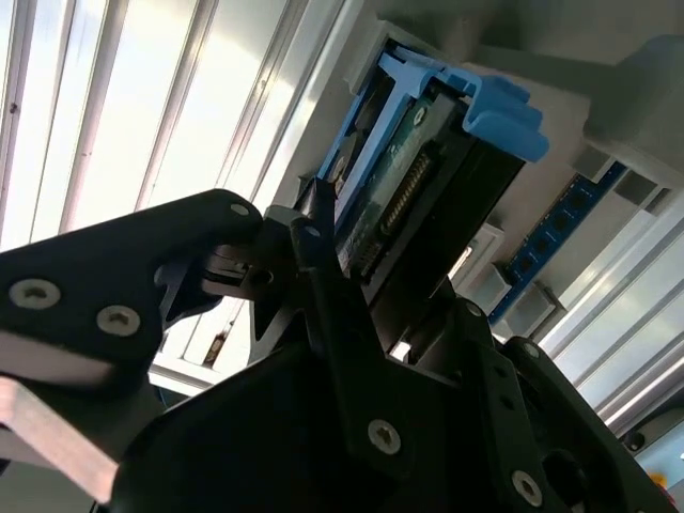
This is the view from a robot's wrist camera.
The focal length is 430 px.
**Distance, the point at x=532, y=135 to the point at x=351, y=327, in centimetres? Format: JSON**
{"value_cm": 5.1}

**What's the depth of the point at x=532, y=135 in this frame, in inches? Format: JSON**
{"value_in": 3.2}

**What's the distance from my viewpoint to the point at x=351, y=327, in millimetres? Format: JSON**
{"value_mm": 83}

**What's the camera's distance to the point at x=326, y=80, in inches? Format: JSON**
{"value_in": 9.1}

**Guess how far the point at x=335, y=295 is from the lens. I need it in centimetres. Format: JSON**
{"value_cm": 9.0}

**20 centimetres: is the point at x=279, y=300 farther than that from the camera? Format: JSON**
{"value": false}

